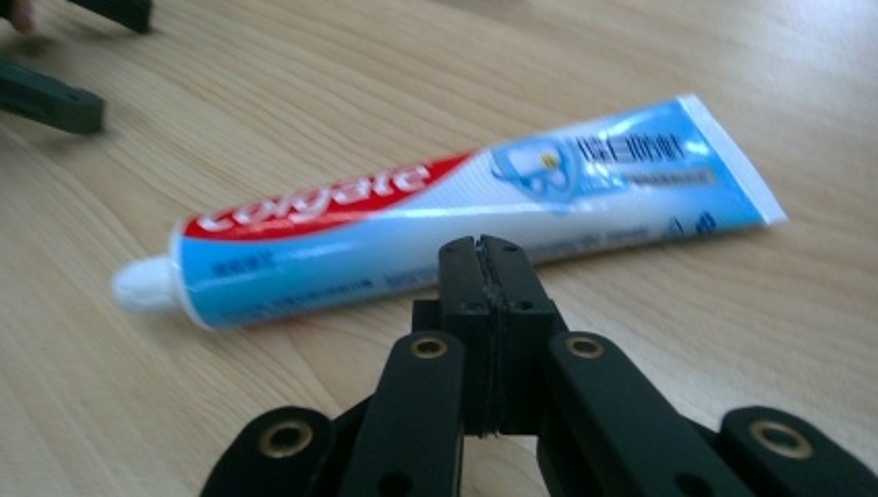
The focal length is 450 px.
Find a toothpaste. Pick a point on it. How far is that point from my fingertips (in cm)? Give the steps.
Where the fingertips would meet: pixel (473, 274), depth ≈ 11.2 cm
Toothpaste: pixel (638, 177), depth ≈ 14.5 cm
Forward = object depth − fingertip depth = 14.5 − 11.2 = 3.3 cm
Right of the fingertips ≈ 5.6 cm
Down from the fingertips ≈ -3.0 cm
Straight-line distance = √(forward² + right² + down²) = √(3.3² + 5.6² + (-3.0)²) = 7.2 cm
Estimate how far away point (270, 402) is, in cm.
14.4
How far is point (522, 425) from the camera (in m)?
0.079
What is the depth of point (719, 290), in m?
0.144
